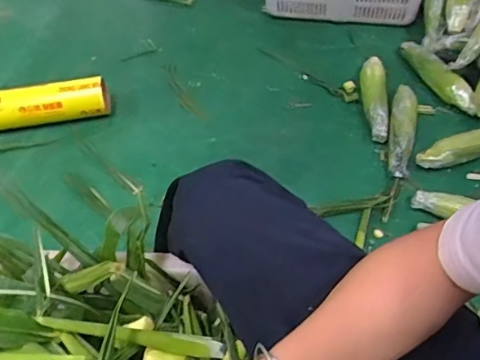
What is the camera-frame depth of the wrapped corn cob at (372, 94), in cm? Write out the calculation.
Edge pixels: (371, 56), (378, 143)
Physical size across the line of sight ≈ 20.7 cm
Apparent size = √((378 - 371)² + (143 - 56)²) = 87 px
Focal length ≈ 520 px
Depth = focal length × physical size / apparent size = 520 × 20.7 / 87 = 123.7 cm
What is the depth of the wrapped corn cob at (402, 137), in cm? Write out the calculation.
Edge pixels: (407, 85), (396, 178)
Physical size across the line of sight ≈ 21.1 cm
Apparent size = √((407 - 396)² + (178 - 85)²) = 94 px
Depth = focal length × physical size / apparent size = 520 × 21.1 / 94 = 116.7 cm
